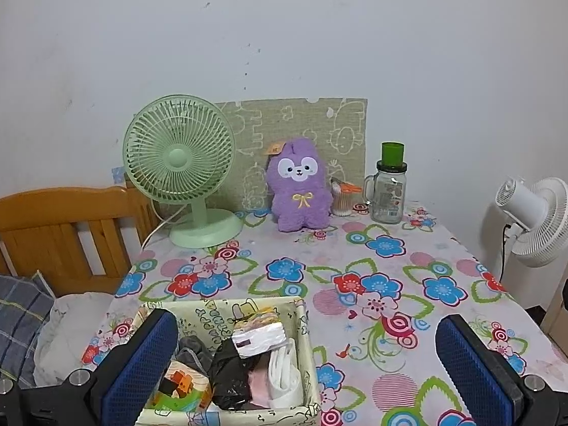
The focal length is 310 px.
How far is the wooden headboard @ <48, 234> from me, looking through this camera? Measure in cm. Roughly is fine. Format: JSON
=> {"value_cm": 73}
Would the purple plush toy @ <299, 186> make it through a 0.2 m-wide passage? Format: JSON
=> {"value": true}
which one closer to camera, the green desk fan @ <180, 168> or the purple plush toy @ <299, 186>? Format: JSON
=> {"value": "green desk fan"}
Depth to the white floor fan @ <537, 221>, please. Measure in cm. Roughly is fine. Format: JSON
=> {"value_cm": 73}
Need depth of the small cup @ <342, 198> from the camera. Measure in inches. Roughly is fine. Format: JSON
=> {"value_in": 30}
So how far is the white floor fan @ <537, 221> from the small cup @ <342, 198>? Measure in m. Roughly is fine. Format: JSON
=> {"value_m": 0.59}
